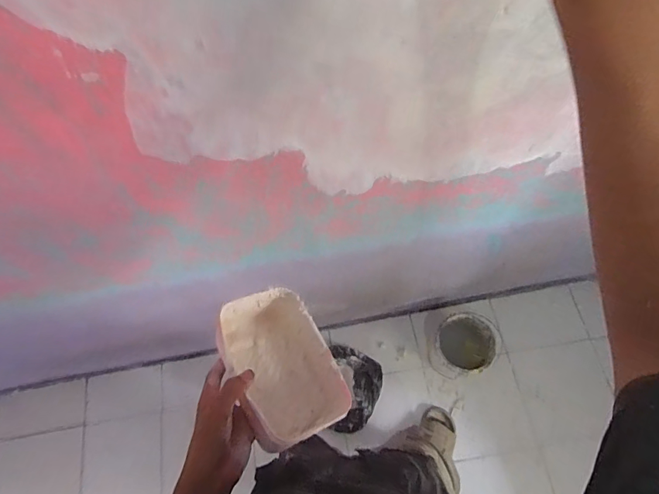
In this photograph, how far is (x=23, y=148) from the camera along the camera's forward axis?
0.526 m

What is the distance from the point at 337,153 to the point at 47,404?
5.358 feet

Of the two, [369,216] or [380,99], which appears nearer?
[380,99]

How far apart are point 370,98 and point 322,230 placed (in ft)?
1.226

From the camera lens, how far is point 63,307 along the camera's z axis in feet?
4.898

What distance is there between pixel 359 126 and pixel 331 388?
35.3 cm

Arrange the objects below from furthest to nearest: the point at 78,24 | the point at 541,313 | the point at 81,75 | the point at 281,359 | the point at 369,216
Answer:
1. the point at 541,313
2. the point at 369,216
3. the point at 281,359
4. the point at 81,75
5. the point at 78,24

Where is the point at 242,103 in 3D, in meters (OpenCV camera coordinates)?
(-0.103, -0.169, 0.506)

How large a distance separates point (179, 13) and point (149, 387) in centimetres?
154.9

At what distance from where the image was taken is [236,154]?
587mm

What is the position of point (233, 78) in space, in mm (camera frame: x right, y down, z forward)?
(-105, -185, 470)

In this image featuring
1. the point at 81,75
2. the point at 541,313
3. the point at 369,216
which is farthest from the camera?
the point at 541,313

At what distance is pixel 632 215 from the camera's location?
0.287 meters

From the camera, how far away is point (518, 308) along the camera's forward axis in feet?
5.258

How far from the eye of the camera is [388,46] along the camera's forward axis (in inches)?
18.37

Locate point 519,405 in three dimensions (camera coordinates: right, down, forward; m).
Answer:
(0.683, 0.571, 1.544)

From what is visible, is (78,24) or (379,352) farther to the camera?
(379,352)

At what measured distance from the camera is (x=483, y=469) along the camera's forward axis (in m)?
1.425

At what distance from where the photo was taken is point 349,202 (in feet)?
2.534

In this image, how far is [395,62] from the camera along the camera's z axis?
19.34 inches

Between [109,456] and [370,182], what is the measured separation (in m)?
1.469

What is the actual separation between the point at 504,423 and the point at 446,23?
1478 mm

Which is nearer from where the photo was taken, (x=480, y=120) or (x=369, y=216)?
(x=480, y=120)
